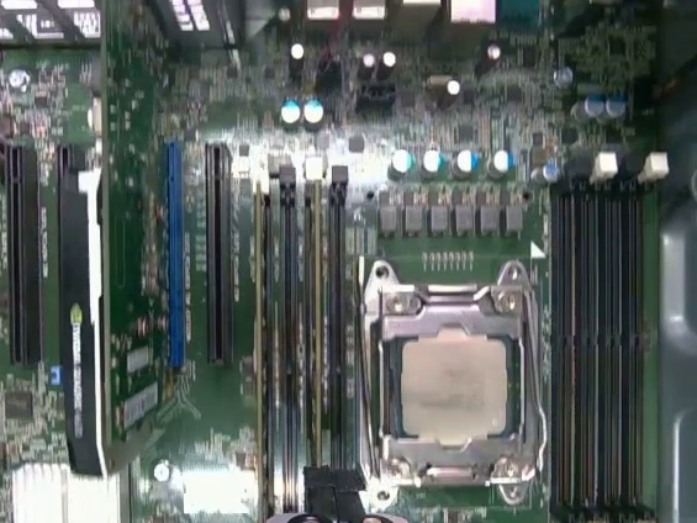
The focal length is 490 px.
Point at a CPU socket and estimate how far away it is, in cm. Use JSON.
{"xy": [450, 386], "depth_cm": 19.9}
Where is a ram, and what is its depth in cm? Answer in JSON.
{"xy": [315, 371], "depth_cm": 20.4}
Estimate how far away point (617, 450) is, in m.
0.203
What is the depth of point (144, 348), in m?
0.163
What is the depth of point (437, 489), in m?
0.206
